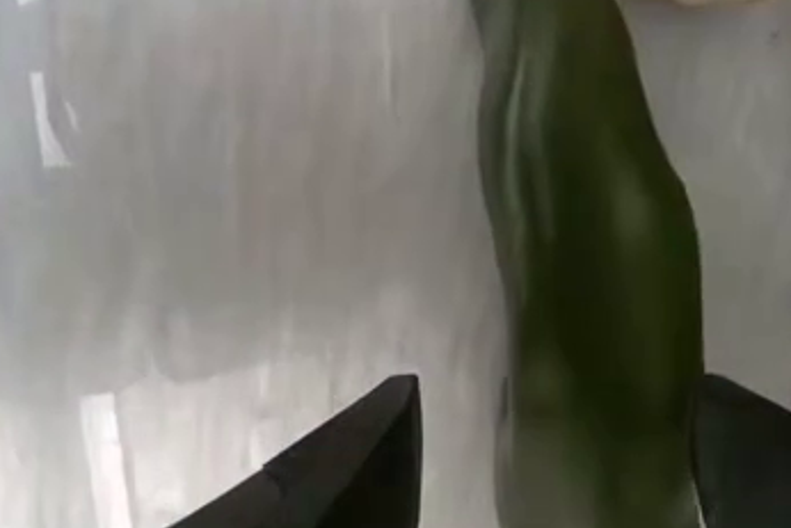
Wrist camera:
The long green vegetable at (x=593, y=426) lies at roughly eleven centimetres from the camera.
